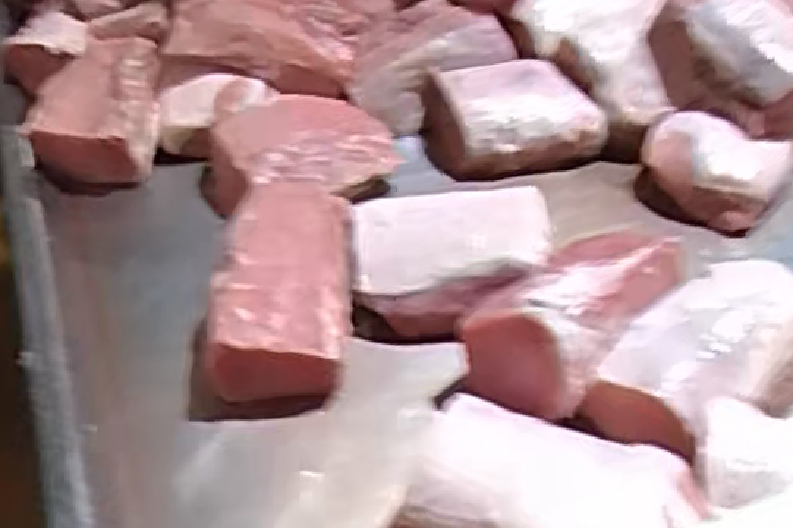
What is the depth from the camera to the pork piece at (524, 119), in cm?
95.6
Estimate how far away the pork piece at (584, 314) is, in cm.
72.0
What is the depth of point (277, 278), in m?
0.738
